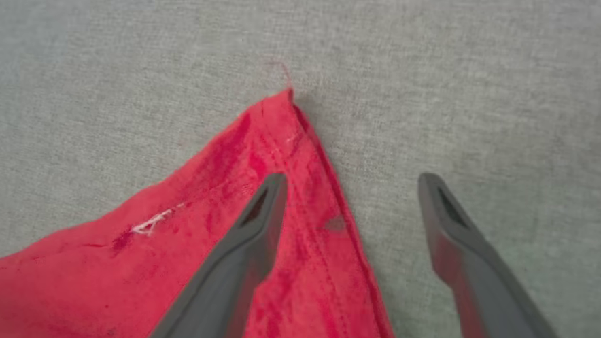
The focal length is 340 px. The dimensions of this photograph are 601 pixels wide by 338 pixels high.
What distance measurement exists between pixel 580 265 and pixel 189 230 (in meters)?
0.150

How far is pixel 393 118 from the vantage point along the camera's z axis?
129mm

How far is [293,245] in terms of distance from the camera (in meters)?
0.130

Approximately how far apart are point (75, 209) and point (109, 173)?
0.94 inches

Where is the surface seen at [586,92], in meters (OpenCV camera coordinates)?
(0.106, -0.029, 0.108)

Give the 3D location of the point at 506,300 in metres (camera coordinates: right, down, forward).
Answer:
(0.039, 0.025, 0.059)

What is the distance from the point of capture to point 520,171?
0.111 meters

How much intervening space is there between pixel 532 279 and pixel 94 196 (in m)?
0.189

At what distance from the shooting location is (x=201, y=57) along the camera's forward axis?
16.4 cm

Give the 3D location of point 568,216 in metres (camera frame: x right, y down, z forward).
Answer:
(0.094, 0.017, 0.104)

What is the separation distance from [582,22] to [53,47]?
25.9 cm

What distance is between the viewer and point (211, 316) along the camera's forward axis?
0.216ft

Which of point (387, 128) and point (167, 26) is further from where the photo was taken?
point (167, 26)

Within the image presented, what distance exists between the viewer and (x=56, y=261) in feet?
0.566

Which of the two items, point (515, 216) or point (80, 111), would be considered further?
point (80, 111)

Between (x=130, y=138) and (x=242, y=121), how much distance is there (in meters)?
0.058

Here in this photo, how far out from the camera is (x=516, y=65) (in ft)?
0.386

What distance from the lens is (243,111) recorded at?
151 mm

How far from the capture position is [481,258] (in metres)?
0.068

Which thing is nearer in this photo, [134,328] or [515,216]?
[515,216]

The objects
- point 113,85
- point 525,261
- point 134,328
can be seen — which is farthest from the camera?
point 113,85

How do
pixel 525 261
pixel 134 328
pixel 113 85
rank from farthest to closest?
pixel 113 85 → pixel 134 328 → pixel 525 261

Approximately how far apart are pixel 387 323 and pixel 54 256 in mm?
159
